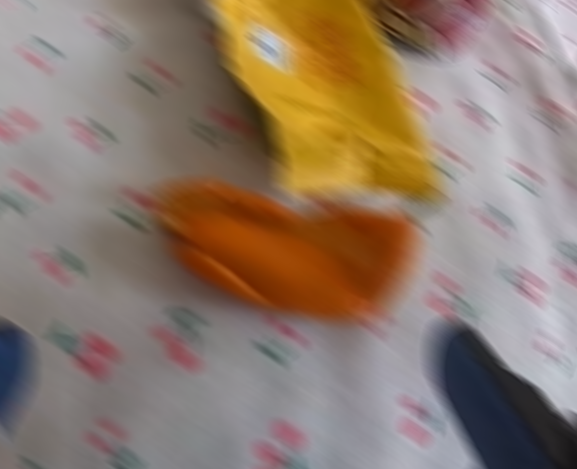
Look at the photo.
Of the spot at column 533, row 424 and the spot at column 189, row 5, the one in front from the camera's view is the spot at column 533, row 424.
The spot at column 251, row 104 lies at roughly one hundred seventy-four millimetres from the camera.
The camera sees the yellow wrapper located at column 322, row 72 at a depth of one hundred seventy-four millimetres.
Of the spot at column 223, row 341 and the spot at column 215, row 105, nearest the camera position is the spot at column 223, row 341.
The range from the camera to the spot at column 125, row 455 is one hundred twenty-five millimetres.
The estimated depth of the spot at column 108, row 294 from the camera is one hundred forty millimetres.
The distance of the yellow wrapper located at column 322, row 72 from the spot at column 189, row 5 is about sixty-five millimetres.
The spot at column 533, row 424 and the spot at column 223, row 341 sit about ninety-four millimetres from each other.
